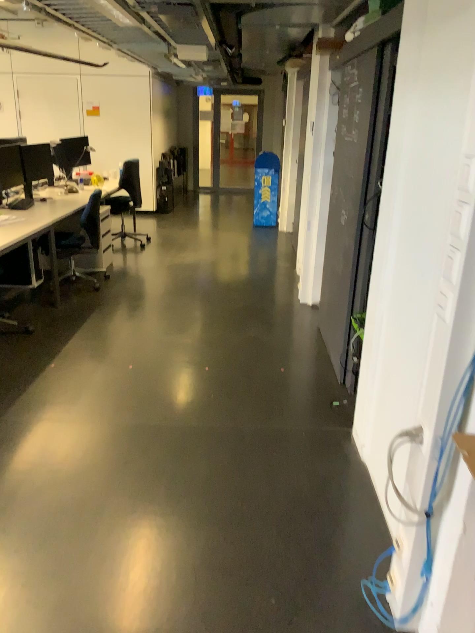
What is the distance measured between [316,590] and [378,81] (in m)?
2.20

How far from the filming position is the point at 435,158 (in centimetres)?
171

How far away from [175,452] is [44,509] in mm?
651

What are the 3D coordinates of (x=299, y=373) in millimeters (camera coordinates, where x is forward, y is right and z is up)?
(3455, 412, -419)

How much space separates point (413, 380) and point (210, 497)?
39.7 inches

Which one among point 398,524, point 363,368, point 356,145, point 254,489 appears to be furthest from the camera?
point 356,145

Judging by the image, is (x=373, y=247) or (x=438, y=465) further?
(x=373, y=247)

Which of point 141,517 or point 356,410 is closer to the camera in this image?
point 141,517

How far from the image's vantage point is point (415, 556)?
1.57 m

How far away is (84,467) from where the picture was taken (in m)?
2.44

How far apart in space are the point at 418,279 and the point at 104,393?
6.49ft

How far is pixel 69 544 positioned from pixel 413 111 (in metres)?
2.08

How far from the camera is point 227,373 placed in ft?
11.2

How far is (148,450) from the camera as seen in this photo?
2584 mm

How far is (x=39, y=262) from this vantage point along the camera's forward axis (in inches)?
177

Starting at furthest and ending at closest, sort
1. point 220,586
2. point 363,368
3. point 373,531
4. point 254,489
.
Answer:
point 363,368 → point 254,489 → point 373,531 → point 220,586

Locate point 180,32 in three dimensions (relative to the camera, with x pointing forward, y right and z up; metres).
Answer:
(4.36, -0.46, 2.30)

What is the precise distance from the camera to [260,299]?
482 cm

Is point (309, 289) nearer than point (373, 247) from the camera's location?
No

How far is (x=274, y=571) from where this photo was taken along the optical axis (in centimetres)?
190

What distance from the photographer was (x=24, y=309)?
4410 millimetres

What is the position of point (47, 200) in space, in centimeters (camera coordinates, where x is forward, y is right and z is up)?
(491, -177, 102)

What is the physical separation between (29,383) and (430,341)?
2.48 metres
